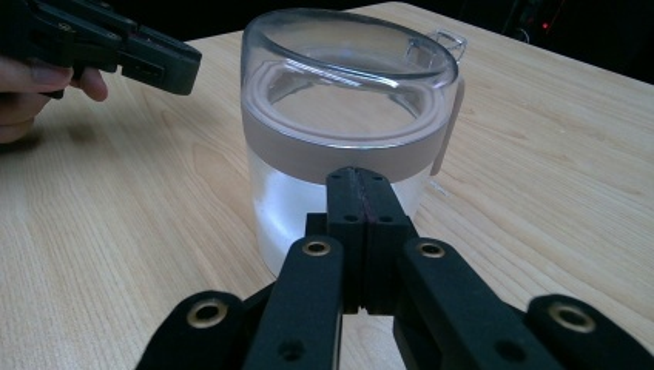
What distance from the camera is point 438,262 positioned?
0.223 ft

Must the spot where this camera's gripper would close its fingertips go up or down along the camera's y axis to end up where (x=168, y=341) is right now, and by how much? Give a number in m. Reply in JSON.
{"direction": "down", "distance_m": 0.018}

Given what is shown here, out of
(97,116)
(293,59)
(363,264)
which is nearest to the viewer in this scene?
(363,264)

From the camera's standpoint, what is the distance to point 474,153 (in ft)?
0.850

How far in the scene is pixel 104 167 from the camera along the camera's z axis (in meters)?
0.222

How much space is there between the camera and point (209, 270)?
0.558 feet

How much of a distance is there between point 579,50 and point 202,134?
1619 millimetres

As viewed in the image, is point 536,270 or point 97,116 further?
point 97,116

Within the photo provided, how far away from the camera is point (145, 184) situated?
0.213 metres

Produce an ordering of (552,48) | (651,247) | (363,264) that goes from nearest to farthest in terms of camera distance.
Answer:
(363,264) < (651,247) < (552,48)

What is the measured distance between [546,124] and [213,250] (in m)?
0.300

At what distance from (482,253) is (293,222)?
0.371 ft

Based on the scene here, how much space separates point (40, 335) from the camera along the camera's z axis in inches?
5.60

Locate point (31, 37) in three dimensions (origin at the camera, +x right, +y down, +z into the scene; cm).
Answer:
(-14.2, -7.1, 16.1)

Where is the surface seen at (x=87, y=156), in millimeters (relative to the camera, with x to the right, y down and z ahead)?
(-165, -19, 229)

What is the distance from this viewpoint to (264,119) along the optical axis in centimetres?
11.8

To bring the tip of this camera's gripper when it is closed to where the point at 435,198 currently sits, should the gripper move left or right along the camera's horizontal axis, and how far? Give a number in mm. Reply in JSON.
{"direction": "right", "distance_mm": 63}

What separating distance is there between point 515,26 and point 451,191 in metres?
1.666

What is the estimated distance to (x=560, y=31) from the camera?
1406 mm

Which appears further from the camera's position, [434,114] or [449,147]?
[449,147]

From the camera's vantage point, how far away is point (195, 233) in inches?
7.35

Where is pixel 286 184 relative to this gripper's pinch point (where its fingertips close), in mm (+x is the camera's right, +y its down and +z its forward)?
(-25, -7, 22)

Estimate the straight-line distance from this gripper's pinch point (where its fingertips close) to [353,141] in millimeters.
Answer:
22

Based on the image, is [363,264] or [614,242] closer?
[363,264]

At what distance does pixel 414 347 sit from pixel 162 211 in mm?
173

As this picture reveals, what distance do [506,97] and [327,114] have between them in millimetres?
282

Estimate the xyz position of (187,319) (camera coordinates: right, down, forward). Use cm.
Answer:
(-2.3, 2.3, 5.6)
